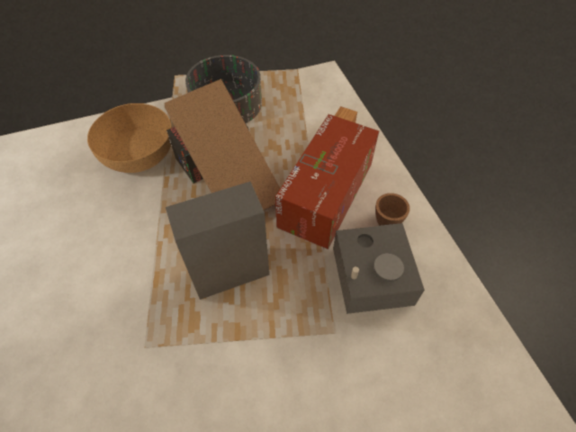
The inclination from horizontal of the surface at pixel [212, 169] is 31°.
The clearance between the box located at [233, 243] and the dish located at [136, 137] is 21 cm.
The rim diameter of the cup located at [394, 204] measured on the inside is 5 cm.
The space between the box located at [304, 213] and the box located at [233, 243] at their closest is 5 cm.
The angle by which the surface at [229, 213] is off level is 0°.
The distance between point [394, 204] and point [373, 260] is 14 cm.
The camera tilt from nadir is 34°.
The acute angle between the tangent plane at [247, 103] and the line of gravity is 0°.
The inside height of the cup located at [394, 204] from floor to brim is 4 cm.
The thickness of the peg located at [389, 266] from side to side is 4 cm.
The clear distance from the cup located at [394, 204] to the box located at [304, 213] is 4 cm.
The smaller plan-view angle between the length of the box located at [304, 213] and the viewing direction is 27°.
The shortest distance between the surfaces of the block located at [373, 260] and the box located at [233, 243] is 11 cm.
